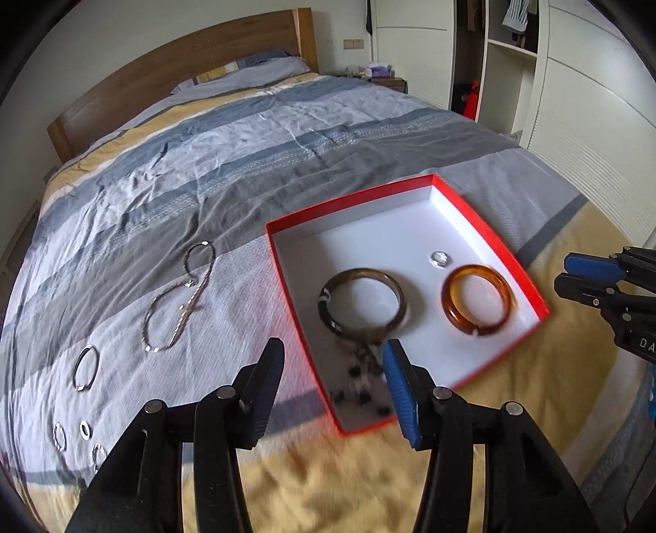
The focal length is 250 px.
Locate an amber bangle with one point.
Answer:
[478,299]

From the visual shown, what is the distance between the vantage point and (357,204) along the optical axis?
26.6cm

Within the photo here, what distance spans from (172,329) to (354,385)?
193 mm

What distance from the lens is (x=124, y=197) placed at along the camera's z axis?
43.2cm

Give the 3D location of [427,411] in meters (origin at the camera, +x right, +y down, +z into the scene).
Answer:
(0.030, 0.042, 0.069)

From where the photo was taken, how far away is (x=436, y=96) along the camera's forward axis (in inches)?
45.09

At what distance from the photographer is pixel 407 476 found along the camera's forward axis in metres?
0.139

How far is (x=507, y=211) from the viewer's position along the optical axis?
279 mm

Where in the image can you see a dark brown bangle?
[363, 306]

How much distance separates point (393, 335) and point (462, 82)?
1660mm

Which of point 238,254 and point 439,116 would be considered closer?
point 238,254

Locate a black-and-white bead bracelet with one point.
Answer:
(361, 377)

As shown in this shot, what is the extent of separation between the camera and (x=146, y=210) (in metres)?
0.374

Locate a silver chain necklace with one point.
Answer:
[181,304]

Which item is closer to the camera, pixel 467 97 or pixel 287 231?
pixel 287 231

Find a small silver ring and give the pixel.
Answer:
[440, 258]

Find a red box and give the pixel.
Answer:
[287, 271]

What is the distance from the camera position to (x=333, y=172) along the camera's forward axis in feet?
1.179

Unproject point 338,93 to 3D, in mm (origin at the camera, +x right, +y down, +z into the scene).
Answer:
(16, -643, 700)

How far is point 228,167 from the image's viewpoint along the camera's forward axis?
0.419 m

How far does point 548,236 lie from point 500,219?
7.8 centimetres

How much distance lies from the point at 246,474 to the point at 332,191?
1.084 feet

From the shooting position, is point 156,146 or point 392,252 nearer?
point 392,252
